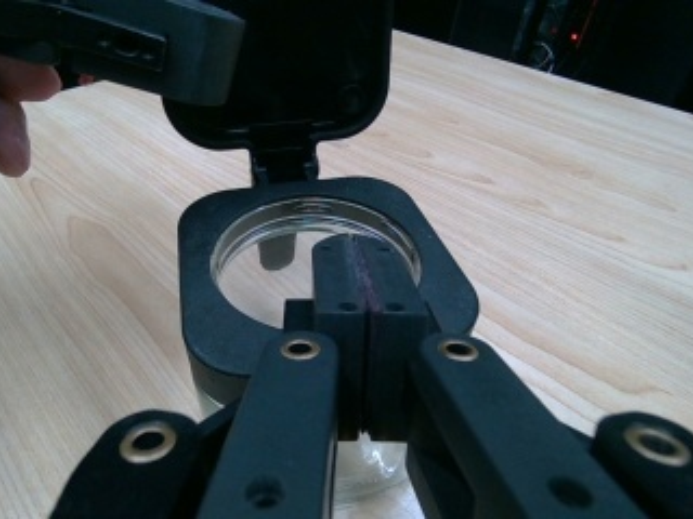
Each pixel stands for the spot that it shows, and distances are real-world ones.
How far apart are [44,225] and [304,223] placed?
7.93 inches

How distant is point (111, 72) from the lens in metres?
0.112

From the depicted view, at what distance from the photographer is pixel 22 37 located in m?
0.099

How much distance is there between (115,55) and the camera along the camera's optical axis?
0.356ft

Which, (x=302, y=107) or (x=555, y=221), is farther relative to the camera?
(x=555, y=221)

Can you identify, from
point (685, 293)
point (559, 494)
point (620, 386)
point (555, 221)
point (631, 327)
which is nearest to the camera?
point (559, 494)

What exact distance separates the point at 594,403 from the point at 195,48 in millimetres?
194

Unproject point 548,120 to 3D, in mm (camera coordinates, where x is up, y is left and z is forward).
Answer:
(117, -168, 406)

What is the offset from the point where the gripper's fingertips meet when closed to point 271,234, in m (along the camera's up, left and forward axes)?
(0.013, 0.021, 0.019)

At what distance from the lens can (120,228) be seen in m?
0.261

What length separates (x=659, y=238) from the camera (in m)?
0.285

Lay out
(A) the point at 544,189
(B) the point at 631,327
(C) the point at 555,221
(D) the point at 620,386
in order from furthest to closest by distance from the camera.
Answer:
(A) the point at 544,189
(C) the point at 555,221
(B) the point at 631,327
(D) the point at 620,386

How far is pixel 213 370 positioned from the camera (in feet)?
0.277

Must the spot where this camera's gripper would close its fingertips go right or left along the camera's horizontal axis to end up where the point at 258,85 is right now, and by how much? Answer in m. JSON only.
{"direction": "left", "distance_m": 0.027}

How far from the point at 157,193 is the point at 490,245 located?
0.204 m

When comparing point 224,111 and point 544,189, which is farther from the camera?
point 544,189

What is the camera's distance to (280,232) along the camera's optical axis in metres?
0.134

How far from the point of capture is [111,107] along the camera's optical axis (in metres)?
0.382

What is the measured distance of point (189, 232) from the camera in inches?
4.73

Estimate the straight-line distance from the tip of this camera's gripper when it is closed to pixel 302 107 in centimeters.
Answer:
6.9

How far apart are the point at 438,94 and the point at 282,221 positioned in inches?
13.61

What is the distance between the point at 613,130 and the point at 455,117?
0.411 feet

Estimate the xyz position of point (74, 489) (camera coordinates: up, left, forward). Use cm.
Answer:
(-2.4, 2.8, 4.7)

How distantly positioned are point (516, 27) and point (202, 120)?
5.199 feet

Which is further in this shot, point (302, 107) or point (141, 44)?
point (302, 107)

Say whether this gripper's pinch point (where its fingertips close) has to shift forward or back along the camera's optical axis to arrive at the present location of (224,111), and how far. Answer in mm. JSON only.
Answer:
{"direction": "forward", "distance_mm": 32}

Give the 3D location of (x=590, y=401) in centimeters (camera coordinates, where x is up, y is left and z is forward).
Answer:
(-5.7, -9.8, 19.7)
